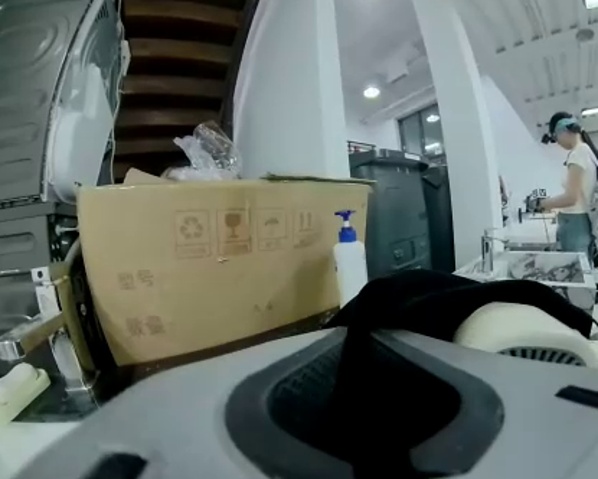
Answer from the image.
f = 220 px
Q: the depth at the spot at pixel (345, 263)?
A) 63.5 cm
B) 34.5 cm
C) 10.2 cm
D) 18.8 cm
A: B
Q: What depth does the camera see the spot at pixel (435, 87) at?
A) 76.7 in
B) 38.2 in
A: B
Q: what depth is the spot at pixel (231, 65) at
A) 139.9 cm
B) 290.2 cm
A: A
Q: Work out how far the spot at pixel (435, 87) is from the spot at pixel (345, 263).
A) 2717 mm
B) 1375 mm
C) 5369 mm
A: B
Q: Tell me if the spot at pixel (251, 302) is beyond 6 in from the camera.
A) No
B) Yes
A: B
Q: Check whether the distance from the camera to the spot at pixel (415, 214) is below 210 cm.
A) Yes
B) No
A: A
